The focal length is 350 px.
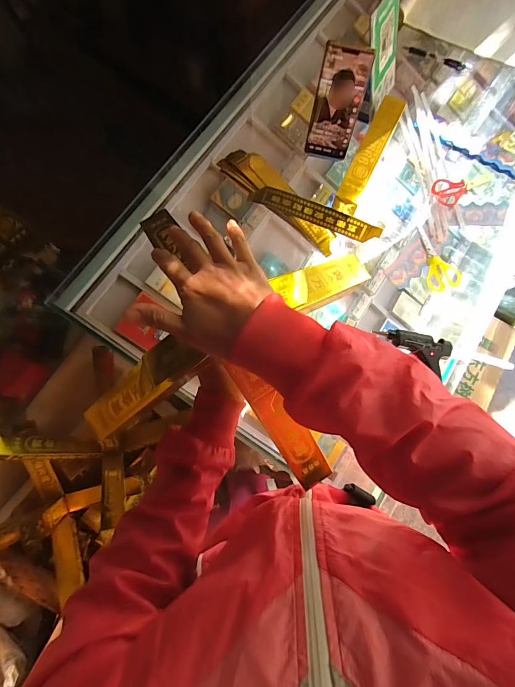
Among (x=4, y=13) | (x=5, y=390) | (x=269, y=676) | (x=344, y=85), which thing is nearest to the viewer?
(x=269, y=676)

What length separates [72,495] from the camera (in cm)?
82.6

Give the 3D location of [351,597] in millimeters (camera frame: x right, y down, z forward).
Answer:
(59, 158, 215)

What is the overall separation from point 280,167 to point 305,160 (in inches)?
2.57

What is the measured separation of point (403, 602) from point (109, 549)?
27.1 cm

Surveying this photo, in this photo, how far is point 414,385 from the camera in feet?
0.839

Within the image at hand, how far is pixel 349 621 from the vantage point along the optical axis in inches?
7.95

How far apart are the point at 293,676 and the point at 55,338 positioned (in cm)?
78.2

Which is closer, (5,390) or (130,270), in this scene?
(130,270)

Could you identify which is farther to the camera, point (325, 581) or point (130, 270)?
point (130, 270)

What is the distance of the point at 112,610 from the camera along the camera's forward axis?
30.2 centimetres

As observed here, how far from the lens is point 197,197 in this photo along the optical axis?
0.637 metres

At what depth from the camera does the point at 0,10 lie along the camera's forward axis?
141.3 centimetres

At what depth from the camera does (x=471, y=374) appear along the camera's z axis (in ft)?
2.530

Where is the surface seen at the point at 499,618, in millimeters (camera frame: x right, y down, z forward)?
(127, 145, 182)

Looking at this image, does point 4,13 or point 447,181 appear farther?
point 4,13

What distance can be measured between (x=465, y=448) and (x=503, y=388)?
1342 millimetres

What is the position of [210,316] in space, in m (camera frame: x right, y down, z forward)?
(-0.039, -0.022, 0.284)

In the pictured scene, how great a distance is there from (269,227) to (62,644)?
64.5cm

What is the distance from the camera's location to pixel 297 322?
0.271 meters

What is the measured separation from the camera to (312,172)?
705 millimetres

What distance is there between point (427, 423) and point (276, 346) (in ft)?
0.385

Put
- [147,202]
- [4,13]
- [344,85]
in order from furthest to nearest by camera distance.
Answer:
[4,13], [147,202], [344,85]
